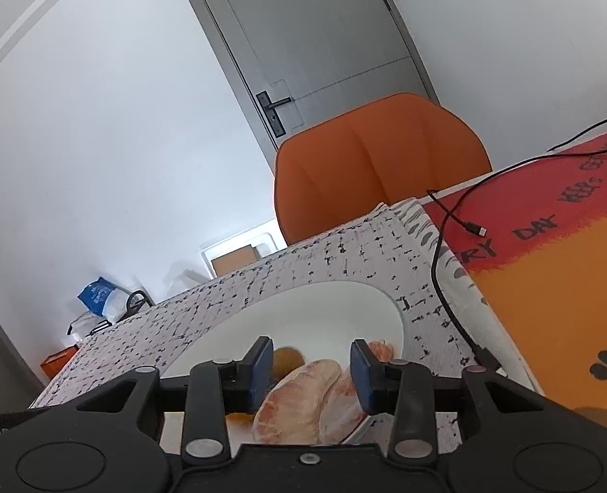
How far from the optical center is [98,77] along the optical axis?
5.036ft

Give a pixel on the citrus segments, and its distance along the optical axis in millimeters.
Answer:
[300,404], 203 millimeters

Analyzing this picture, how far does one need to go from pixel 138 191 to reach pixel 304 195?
1.375 meters

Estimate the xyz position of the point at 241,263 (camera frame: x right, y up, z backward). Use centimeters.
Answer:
(-31.7, -8.4, -181.6)

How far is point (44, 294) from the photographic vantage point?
199.0 centimetres

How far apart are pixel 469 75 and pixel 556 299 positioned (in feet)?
3.909

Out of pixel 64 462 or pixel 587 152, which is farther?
pixel 587 152

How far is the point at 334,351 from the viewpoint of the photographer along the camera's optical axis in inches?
9.98

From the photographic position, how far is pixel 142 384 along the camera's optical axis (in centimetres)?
7.7

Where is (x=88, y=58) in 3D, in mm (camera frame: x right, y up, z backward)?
(-1181, 1040, -1493)

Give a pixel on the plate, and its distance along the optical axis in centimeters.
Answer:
[300, 299], 30.1 centimeters

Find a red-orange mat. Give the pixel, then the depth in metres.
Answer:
(586, 289), 0.194 metres

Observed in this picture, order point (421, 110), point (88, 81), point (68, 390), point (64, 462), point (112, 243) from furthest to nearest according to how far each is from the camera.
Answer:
point (112, 243) > point (88, 81) > point (421, 110) > point (68, 390) > point (64, 462)

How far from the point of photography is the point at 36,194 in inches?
69.05

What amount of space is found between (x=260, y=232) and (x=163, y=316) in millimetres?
1280

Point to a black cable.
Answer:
(455, 321)

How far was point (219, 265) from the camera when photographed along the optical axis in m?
1.839

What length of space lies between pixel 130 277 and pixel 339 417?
2.064m

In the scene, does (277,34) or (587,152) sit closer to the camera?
(587,152)

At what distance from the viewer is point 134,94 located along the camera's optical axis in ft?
5.183

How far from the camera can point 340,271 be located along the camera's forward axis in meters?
0.389
